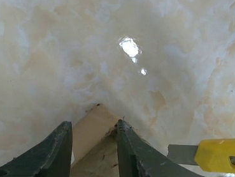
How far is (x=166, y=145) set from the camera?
269 mm

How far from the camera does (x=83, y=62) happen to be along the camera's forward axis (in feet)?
0.802

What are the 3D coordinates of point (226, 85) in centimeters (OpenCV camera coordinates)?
(11.7, -0.3, 28.1)

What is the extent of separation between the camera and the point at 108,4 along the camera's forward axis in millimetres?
247

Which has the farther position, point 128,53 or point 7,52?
point 128,53

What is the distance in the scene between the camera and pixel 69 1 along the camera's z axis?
0.239 metres

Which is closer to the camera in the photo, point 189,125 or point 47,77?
point 47,77

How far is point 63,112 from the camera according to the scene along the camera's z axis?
0.242 m

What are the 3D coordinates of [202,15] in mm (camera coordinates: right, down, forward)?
(88, -75, 271)

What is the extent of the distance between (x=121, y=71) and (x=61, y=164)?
0.557 feet

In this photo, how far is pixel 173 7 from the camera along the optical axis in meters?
0.263

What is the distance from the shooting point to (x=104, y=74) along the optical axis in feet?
0.820

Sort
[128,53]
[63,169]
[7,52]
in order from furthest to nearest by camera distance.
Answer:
[128,53] → [7,52] → [63,169]

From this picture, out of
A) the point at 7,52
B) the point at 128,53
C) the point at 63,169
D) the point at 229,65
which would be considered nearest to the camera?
the point at 63,169

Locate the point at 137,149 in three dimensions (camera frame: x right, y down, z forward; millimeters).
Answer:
(8, 24, 98)

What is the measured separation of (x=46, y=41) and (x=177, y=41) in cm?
13.3

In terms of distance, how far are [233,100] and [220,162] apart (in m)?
0.169

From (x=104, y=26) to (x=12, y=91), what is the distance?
109 millimetres

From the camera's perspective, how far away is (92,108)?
0.242 m

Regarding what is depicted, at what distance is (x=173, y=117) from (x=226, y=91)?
0.066 m

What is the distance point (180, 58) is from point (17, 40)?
0.539 ft

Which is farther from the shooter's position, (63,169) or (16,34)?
(16,34)

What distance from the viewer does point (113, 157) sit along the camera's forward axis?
0.151 meters
